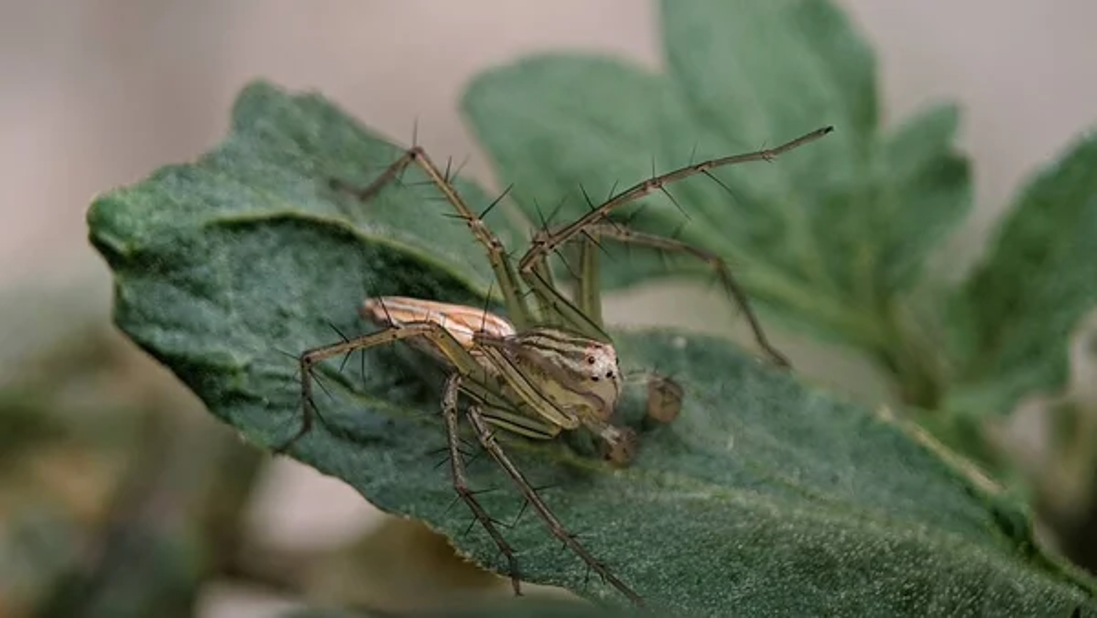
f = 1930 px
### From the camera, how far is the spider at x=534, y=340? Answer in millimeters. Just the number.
56

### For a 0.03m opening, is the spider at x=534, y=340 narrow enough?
Yes

